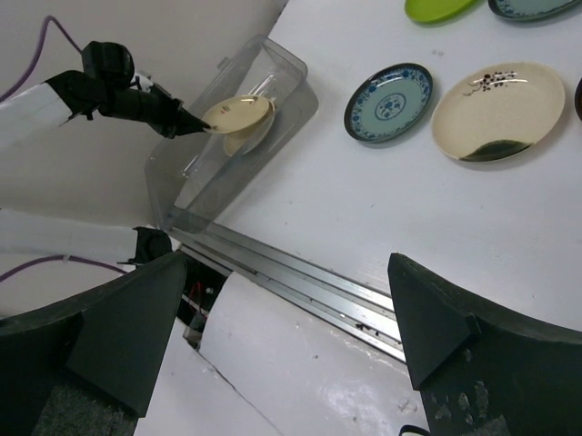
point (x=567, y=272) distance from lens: 34 cm
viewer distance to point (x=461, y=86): 50 cm
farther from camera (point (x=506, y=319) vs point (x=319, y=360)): Point (x=319, y=360)
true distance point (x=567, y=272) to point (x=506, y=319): 33 cm
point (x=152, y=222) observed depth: 92 cm
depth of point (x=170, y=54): 87 cm
